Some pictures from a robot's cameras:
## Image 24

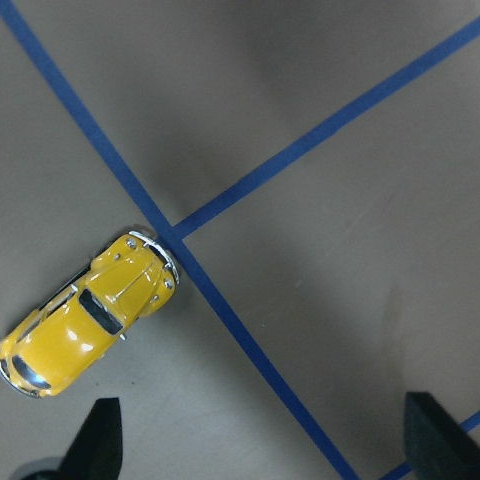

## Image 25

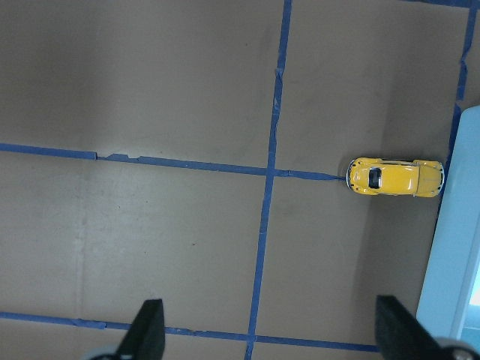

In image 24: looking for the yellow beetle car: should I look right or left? Left
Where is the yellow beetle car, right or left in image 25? Right
